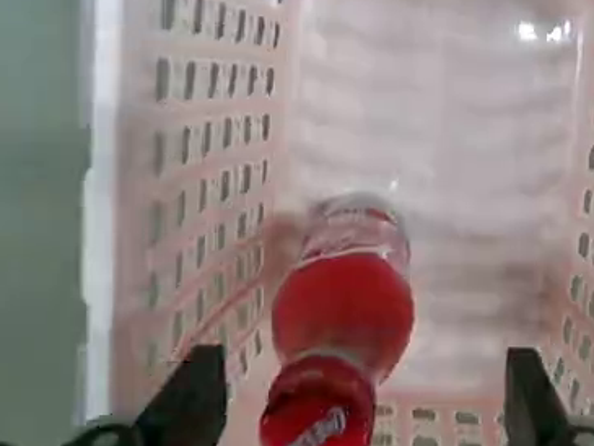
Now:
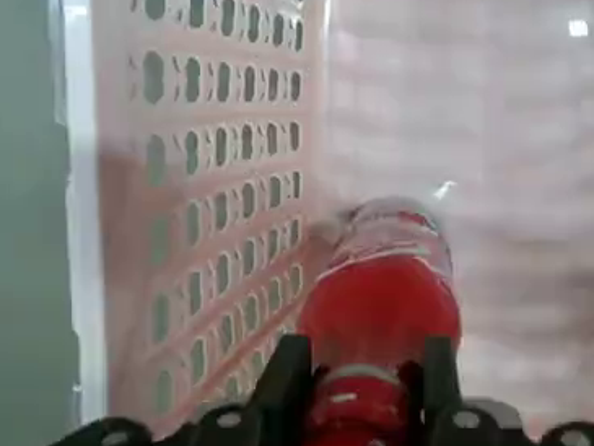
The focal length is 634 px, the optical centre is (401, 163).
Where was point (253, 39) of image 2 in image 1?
[239, 40]
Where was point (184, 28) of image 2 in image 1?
[187, 35]
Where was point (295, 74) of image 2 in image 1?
[270, 69]
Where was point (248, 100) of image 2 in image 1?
[231, 95]
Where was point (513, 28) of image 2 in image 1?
[471, 43]
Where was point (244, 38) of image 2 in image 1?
[232, 39]
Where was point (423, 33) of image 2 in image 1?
[390, 40]
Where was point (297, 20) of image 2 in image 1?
[275, 21]
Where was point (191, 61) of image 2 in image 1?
[190, 63]
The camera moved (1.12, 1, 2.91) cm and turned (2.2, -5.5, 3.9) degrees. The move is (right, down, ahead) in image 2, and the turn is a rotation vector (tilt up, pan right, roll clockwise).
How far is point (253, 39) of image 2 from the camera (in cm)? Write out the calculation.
In image 1: (239, 40)
Lens distortion: small
Corrected for the turn = (239, 40) rotated by (-2.2, 5.5, -3.9) degrees = (296, 76)
Parallax in x = 296 - 253 = 43 px
Pixels from centre = 296 - 401 = -105 px
Depth = (focal length * move right - pixels from centre * move ahead) / parallax = (634 * 1.12 - (-105) * 2.91) / 43 = (710.08 - (-305.55)) / 43 = 1015.63 / 43 = 23.6 cm
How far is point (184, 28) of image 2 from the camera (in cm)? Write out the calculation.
In image 1: (187, 35)
Lens distortion: small
Corrected for the turn = (187, 35) rotated by (-2.2, 5.5, -3.9) degrees = (247, 76)
Parallax in x = 247 - 184 = 63 px
Pixels from centre = 247 - 401 = -154 px
Depth = (focal length * move right - pixels from centre * move ahead) / parallax = (634 * 1.12 - (-154) * 2.91) / 63 = (710.08 - (-448.14)) / 63 = 1158.22 / 63 = 18.4 cm
